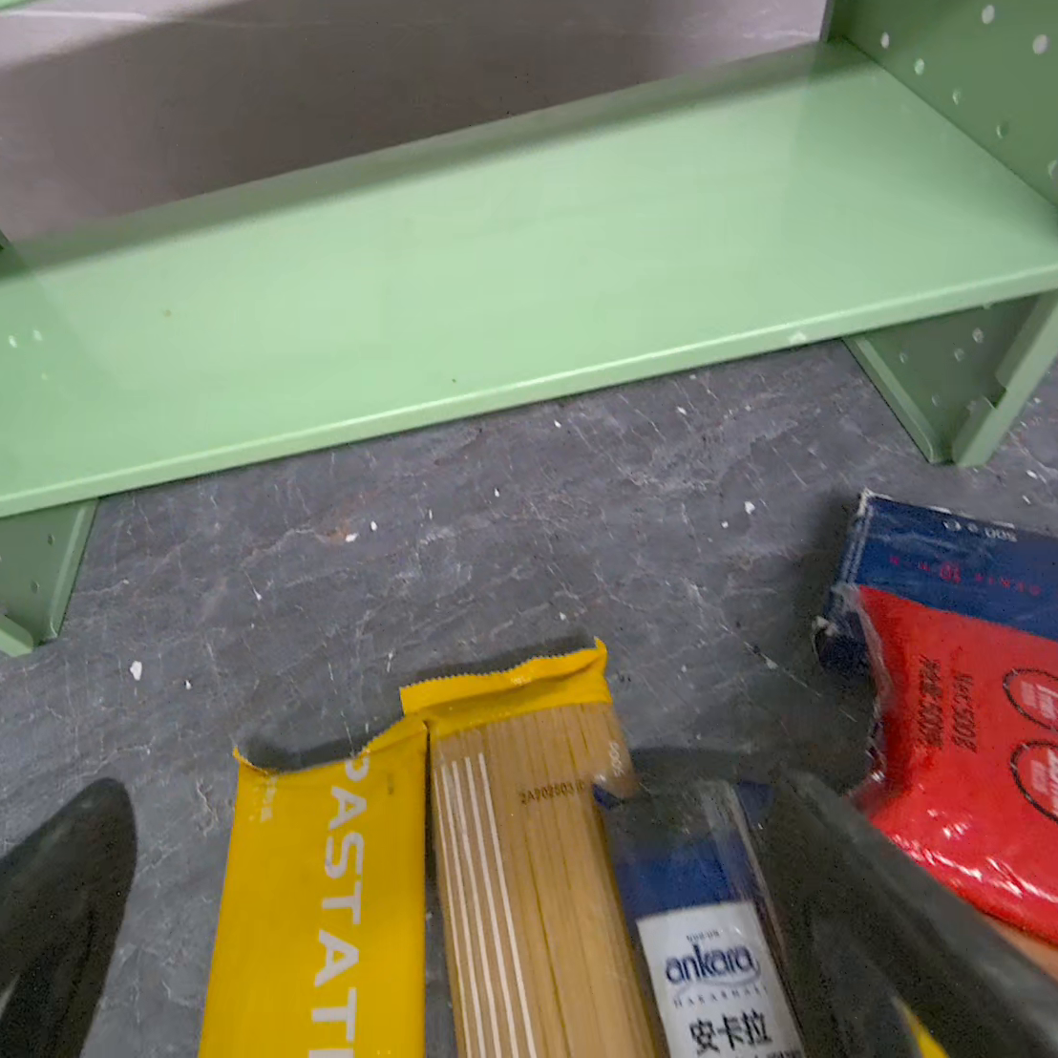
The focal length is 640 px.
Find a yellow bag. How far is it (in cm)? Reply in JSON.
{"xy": [322, 924], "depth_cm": 23.5}
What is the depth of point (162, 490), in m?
0.419
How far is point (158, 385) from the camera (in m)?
0.280
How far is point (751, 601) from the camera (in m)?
0.303
